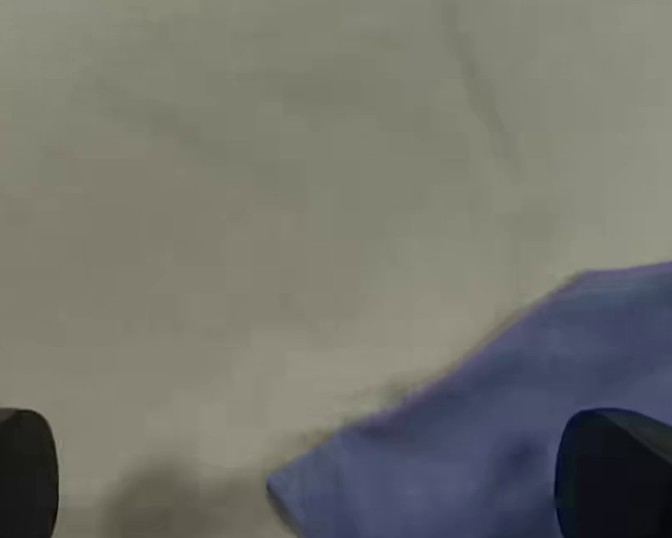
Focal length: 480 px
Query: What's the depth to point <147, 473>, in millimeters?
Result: 116 millimeters, roughly.
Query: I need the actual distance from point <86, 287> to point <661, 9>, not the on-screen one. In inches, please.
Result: Just about 13.0 inches.
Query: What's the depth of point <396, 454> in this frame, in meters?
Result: That's 0.115 meters.
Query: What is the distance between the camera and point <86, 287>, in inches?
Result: 5.7 inches or so.
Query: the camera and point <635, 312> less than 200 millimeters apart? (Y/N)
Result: Y
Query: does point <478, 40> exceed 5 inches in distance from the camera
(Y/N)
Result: Y
